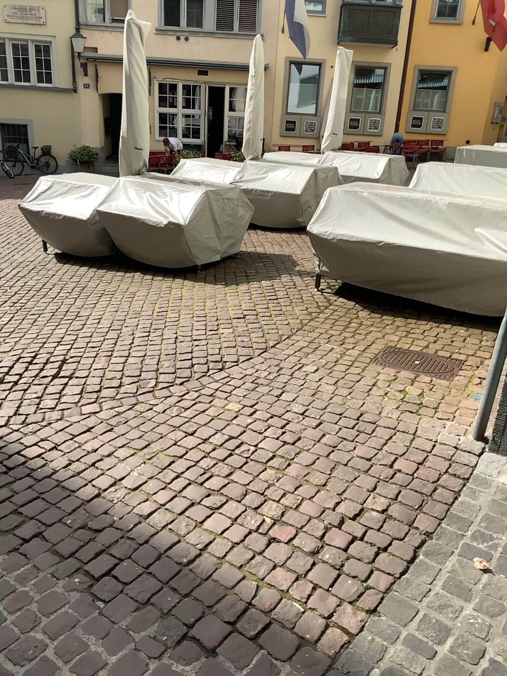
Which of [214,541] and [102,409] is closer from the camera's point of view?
[214,541]

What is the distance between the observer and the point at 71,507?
248 cm

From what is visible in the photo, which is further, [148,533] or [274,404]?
[274,404]

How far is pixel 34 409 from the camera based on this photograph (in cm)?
339

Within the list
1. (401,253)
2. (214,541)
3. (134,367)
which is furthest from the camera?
(401,253)

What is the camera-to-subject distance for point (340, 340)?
4.31m

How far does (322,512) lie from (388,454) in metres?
0.59

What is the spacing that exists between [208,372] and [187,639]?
2.17m

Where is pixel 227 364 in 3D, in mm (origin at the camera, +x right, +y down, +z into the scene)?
(-180, 239, 3975)

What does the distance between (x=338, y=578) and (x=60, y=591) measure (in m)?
1.01

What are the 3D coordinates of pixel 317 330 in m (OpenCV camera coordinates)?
(0.52, 0.00, 4.53)

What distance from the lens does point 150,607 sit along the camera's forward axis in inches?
76.5

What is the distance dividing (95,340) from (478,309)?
9.90 feet

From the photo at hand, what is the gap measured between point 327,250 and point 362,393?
5.69ft

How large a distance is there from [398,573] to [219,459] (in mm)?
1059

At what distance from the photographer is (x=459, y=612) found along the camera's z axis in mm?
1917

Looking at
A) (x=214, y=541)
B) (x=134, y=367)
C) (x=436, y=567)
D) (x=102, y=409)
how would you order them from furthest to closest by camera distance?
1. (x=134, y=367)
2. (x=102, y=409)
3. (x=214, y=541)
4. (x=436, y=567)

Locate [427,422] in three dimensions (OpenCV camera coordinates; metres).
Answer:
(0.98, 0.51, 3.13)

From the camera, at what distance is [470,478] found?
2.63 meters

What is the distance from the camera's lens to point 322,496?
253 centimetres

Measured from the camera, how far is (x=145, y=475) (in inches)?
107

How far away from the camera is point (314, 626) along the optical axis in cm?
187

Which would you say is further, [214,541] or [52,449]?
[52,449]
